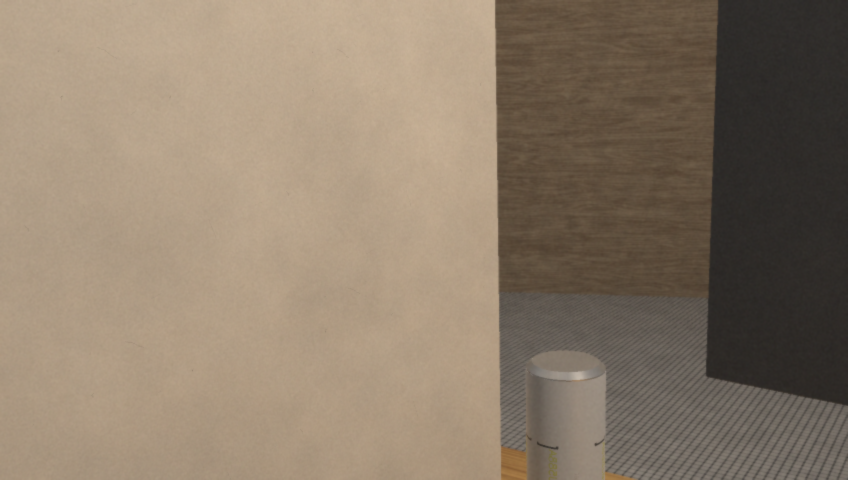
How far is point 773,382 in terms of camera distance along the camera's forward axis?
0.491m

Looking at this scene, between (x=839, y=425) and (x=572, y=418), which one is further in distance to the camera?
(x=839, y=425)

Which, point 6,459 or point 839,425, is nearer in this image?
point 6,459

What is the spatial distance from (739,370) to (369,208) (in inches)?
11.05

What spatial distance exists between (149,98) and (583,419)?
0.376 m

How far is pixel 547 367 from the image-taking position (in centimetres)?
55.8

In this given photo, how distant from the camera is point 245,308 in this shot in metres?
0.302

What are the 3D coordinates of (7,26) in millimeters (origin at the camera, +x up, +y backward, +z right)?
(59, -237, -116)

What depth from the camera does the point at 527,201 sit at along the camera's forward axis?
375.6 centimetres

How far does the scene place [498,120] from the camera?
3720mm

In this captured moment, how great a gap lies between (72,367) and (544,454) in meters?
0.368

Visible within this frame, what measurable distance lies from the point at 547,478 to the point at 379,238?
0.944 feet

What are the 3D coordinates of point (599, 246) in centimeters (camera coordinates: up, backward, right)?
(-2.8, -372.0, 76.7)

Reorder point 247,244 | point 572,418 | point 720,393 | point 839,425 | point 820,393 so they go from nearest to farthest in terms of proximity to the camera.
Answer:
1. point 247,244
2. point 820,393
3. point 572,418
4. point 839,425
5. point 720,393

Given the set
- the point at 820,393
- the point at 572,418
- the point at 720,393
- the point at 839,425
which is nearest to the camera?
the point at 820,393

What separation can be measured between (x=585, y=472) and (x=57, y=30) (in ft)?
1.420

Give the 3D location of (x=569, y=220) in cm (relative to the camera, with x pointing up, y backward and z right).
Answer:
(8.5, -372.9, 63.8)

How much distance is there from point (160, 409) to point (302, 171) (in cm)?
9.7

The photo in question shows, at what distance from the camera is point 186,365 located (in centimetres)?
28.8

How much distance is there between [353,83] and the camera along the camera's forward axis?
0.325 meters

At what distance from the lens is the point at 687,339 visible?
3087mm

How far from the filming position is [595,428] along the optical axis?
0.556m

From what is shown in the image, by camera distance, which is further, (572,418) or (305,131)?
(572,418)
